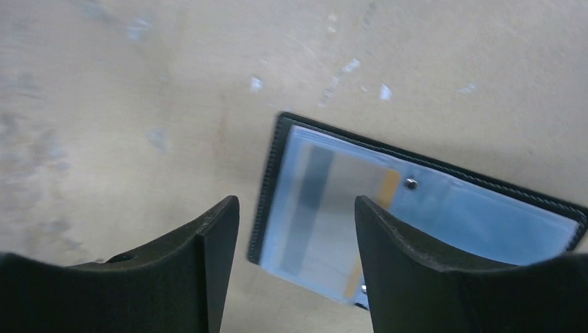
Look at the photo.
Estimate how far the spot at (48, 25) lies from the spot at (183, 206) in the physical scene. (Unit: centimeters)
approx 15.6 centimeters
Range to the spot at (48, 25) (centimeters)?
I'd say 20.7 centimeters.
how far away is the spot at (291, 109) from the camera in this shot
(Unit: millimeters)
Roughly 169 millimeters.
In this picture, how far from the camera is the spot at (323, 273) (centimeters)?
About 19.3 centimeters from the camera.
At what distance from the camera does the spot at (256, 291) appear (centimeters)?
The depth is 21.7 centimeters.
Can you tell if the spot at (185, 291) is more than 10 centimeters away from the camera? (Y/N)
N
